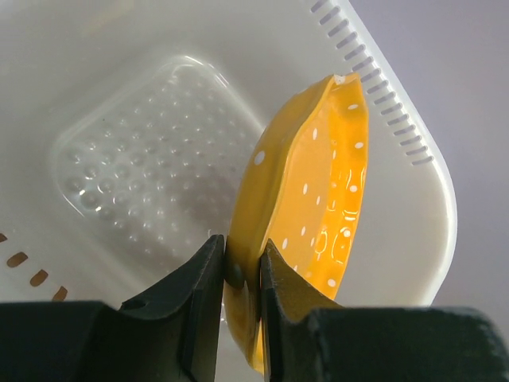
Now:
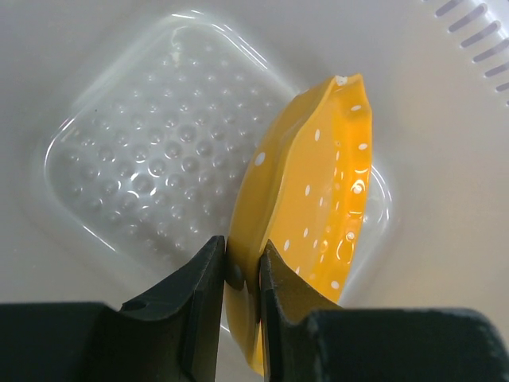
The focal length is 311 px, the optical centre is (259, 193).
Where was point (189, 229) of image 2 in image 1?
[174, 230]
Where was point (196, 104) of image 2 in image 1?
[186, 126]
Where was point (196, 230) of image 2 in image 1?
[179, 231]
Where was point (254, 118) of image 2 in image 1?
[230, 144]
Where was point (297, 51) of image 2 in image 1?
[269, 97]
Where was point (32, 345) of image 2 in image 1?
on the gripper
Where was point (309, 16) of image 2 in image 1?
[283, 74]
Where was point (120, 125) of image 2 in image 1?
[122, 134]
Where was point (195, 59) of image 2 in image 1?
[188, 90]
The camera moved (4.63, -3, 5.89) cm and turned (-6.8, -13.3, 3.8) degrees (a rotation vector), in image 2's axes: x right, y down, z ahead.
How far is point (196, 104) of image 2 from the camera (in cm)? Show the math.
Match in image 1: (186, 126)
Lens distortion: small
With the camera's turn undone = (186, 126) rotated by (6.8, 13.3, -3.8) degrees = (253, 91)
Parallax in x = 253 - 196 = 57 px
Pixels from centre = 253 - 259 = -6 px
Depth = (focal length · move right - pixels from centre · move ahead) / parallax = (311 · 4.63 - (-6) · 5.89) / 57 = (1439.93 - (-35.34)) / 57 = 1475.27 / 57 = 25.9 cm
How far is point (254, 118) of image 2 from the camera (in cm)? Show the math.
Match in image 1: (230, 144)
Lens distortion: small
With the camera's turn undone = (230, 144) rotated by (6.8, 13.3, -3.8) degrees = (298, 105)
Parallax in x = 298 - 254 = 44 px
Pixels from centre = 298 - 259 = 39 px
Depth = (focal length · move right - pixels from centre · move ahead) / parallax = (311 · 4.63 - 39 · 5.89) / 44 = (1439.93 - 229.71) / 44 = 1210.22 / 44 = 27.5 cm
